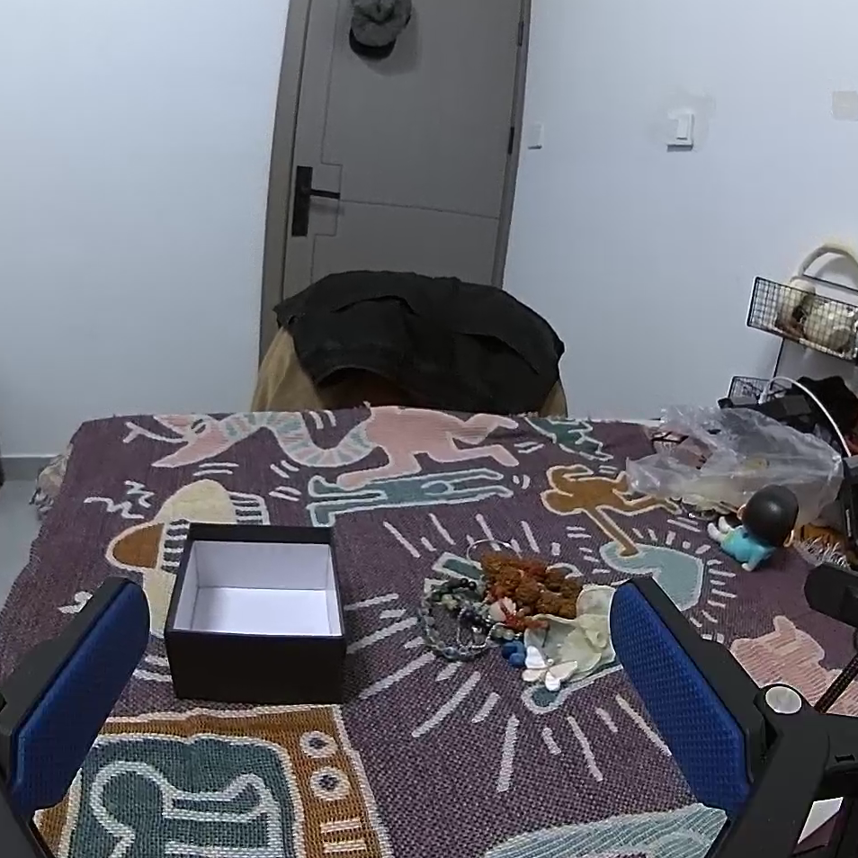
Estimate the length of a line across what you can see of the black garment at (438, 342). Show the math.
Actual size ≈ 48.1 cm
Endpoints: (276, 310), (557, 366)
Size in pixels = √((557 − 276)² + (366 − 310)²) = 287 px
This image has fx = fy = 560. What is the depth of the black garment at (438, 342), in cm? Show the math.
Distance = focal length × actual size ÷ size in pixels = 560 × 48.1 ÷ 287 = 93.9 cm
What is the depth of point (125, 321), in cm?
169.0
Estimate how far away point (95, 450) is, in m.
0.555
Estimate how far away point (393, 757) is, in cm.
27.1
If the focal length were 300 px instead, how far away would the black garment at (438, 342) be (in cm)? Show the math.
Distance = focal length × actual size ÷ size in pixels = 300 × 48.1 ÷ 287 = 50.3 cm
